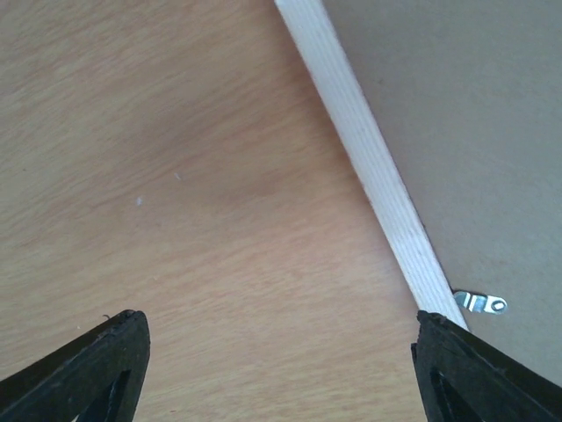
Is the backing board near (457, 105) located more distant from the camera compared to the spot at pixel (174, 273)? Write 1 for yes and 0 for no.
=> 0
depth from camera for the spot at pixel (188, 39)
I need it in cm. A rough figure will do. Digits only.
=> 15
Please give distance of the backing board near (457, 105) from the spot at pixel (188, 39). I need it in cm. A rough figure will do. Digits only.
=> 12
